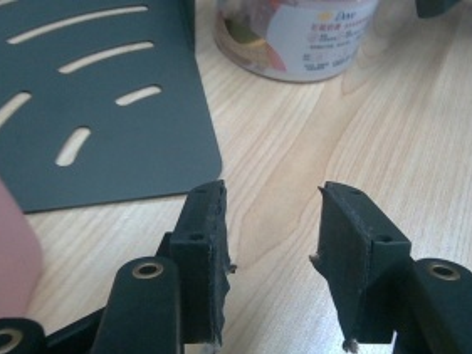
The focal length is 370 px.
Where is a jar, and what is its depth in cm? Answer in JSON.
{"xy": [291, 39], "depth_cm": 18.9}
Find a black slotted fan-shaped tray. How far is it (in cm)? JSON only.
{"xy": [146, 155], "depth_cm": 17.1}
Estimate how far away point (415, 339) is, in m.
0.07
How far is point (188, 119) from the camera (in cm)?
18.7
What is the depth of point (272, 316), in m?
0.14
